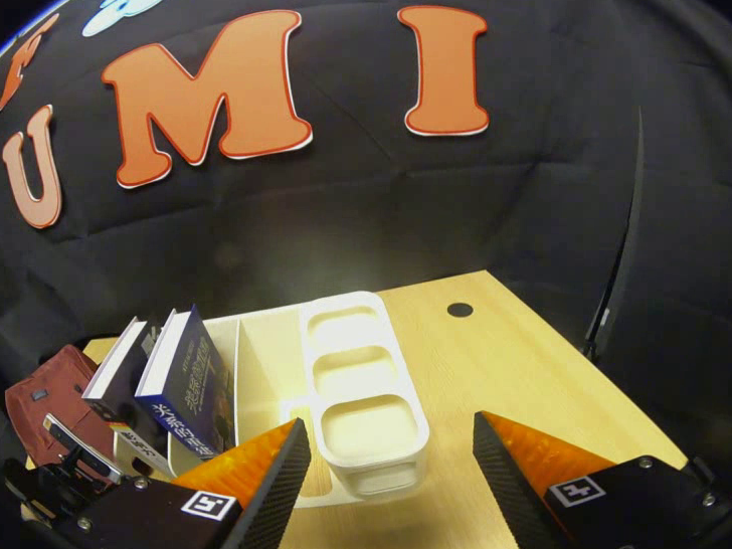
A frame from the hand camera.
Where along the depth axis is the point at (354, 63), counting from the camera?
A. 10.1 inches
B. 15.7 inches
B
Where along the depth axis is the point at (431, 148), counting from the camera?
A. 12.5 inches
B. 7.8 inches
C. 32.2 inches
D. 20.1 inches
D
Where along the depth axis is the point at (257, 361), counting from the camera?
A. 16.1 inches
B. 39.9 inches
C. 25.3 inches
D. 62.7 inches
A
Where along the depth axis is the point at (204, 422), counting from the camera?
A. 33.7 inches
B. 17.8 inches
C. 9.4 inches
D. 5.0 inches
C
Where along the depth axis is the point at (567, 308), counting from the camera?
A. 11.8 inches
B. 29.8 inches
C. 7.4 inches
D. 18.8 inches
B
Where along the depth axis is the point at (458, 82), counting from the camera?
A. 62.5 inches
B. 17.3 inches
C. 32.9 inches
B
